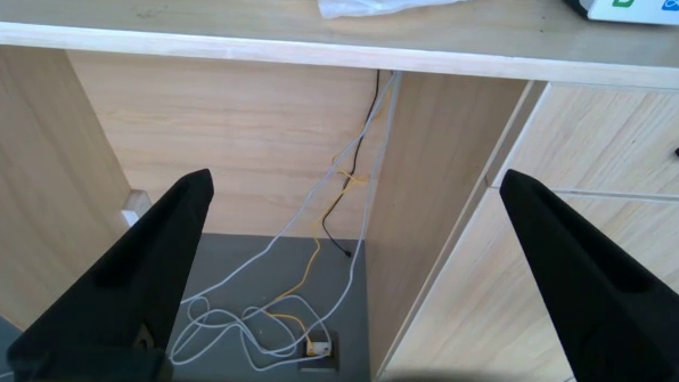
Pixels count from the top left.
Can you tell me which is farther away, the spot at column 471, row 96 or the spot at column 352, row 330?
spot at column 352, row 330

i need the depth for the spot at column 498, row 323
I need it in centimeters. Just the number.
66

Does the spot at column 35, row 211 sit beyond the 100 cm mark from the camera?
No.

Any idea how far the spot at column 471, row 96 is from the spot at column 35, row 211 in centimeters? Just the number.
83

Along the viewing direction, how far away is the spot at column 341, row 366 in centimeters? Just the number.
106

What's the z-distance of the spot at column 406, row 6 from the camera in centimeters? Just the number.
32

